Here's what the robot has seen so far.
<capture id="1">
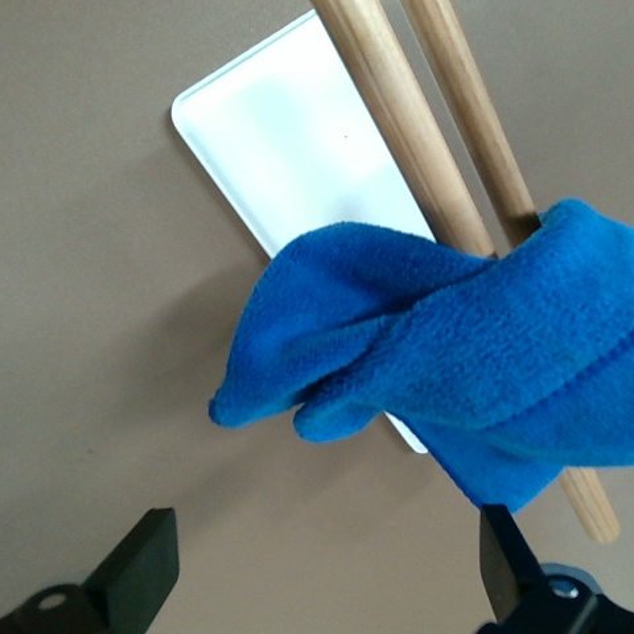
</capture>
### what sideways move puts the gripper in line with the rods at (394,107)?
18 mm to the right

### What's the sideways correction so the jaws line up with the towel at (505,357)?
48 mm to the right

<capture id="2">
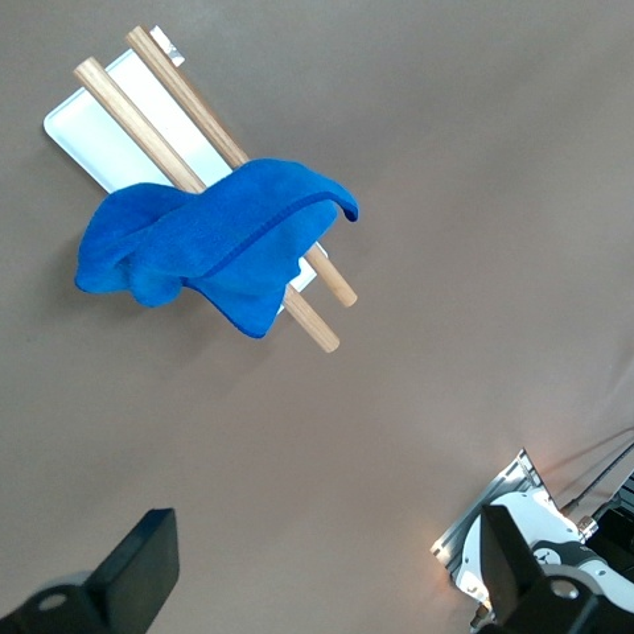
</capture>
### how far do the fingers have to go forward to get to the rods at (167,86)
171 mm

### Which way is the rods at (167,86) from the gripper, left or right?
Left

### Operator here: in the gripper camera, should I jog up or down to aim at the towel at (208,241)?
Up

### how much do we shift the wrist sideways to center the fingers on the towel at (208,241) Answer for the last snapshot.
82 mm to the left

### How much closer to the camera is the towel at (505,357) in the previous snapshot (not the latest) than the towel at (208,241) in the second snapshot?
165 mm

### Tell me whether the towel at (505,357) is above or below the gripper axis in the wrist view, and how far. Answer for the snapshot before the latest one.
55 mm up

